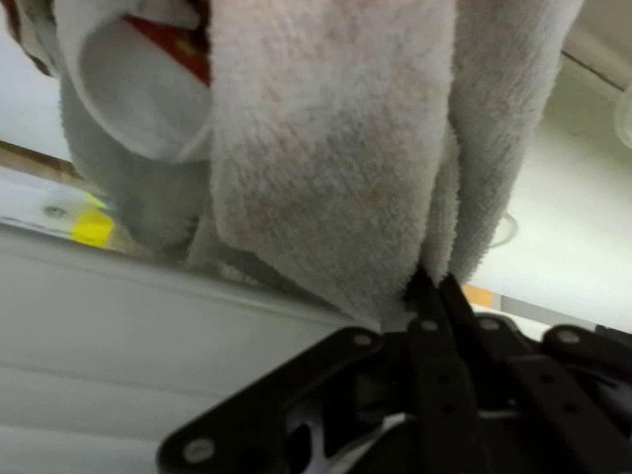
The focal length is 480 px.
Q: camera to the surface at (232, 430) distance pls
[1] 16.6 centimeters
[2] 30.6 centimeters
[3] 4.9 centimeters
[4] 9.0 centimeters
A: [4] 9.0 centimeters
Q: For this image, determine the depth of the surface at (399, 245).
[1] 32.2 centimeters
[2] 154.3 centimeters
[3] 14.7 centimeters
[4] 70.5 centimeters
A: [3] 14.7 centimeters
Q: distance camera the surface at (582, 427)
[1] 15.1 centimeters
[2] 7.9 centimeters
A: [2] 7.9 centimeters
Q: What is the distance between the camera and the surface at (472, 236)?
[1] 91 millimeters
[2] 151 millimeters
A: [2] 151 millimeters
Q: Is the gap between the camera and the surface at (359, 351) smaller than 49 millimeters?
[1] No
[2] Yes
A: [1] No
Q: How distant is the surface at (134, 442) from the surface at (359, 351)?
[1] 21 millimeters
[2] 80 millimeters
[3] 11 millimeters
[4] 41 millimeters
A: [2] 80 millimeters
